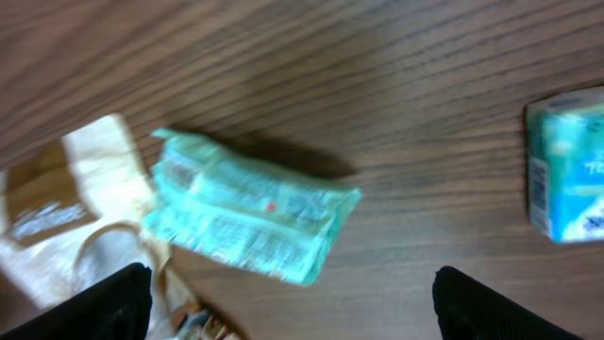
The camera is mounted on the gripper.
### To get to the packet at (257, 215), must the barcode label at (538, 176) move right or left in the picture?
left

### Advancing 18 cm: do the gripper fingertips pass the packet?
yes

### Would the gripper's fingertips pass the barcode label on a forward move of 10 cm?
yes

